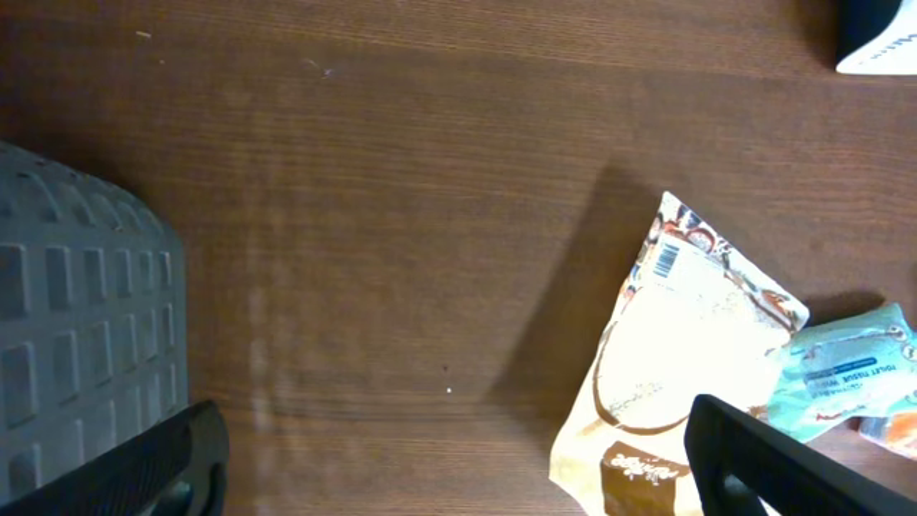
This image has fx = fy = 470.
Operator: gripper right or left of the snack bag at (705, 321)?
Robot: Left
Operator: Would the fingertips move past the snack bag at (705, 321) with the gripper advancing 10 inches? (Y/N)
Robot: Y
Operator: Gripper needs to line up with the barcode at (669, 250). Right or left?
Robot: Right
